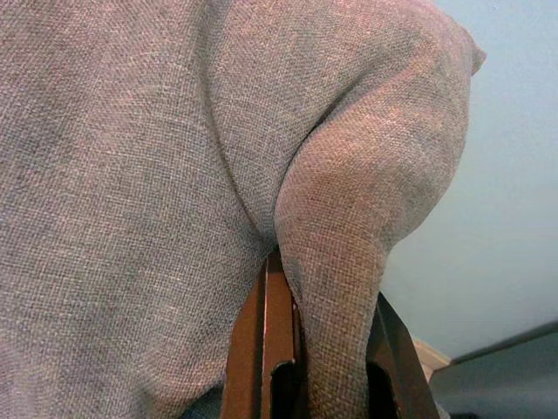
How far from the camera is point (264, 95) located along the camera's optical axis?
0.302ft

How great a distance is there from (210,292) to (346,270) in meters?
0.041

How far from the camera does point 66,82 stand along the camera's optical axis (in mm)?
85

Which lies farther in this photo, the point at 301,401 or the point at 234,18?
the point at 234,18

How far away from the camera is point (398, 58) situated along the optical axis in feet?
0.326

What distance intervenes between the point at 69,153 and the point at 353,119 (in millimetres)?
69

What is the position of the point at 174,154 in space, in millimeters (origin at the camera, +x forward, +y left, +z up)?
(87, 26, 12)

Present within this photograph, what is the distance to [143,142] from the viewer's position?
0.084 m

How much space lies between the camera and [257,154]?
92 mm

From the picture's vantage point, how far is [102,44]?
0.087m

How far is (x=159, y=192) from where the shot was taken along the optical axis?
8.6 cm

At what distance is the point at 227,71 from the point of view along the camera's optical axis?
9.2 cm

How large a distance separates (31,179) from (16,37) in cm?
3.4

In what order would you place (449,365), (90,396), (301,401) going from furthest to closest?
(449,365), (90,396), (301,401)

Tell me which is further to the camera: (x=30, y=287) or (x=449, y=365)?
(x=449, y=365)

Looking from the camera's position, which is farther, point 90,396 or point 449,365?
point 449,365

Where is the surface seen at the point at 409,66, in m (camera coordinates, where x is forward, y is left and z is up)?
(0.099, -0.037, 0.039)

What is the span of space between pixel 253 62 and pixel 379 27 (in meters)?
0.038

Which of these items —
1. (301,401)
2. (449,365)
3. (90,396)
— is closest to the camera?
(301,401)

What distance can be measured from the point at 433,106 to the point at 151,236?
8.3cm

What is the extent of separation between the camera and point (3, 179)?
3.07 inches

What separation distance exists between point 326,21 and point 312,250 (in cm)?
6.6

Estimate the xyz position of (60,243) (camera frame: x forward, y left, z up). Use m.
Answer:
(0.079, 0.049, -0.008)
